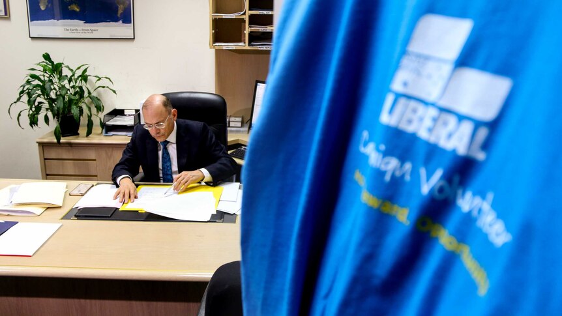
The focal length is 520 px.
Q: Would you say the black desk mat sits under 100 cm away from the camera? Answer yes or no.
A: no
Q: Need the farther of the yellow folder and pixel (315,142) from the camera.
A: the yellow folder
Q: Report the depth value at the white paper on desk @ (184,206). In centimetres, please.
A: 202 cm
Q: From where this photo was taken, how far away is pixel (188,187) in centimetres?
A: 218 cm
